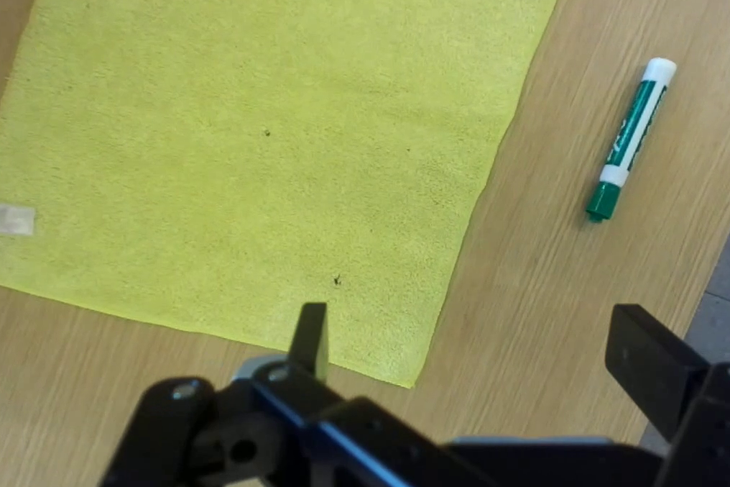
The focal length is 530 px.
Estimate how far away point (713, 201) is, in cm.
38.5
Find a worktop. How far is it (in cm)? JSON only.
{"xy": [541, 310], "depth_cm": 38.4}
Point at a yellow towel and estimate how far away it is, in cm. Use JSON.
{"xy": [232, 151], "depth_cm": 35.0}
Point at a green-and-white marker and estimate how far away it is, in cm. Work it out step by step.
Location: (631, 139)
Opposite edges: (594, 221), (665, 59)
Span in pixels = √((665 − 594)² + (221 − 59)²) = 177 px
True span ≈ 12.0 cm
Distance from the camera = focal length × true span ÷ span in pixels = 530 × 12.0 ÷ 177 = 35.9 cm
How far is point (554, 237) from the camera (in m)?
0.379
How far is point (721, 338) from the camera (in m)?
1.261
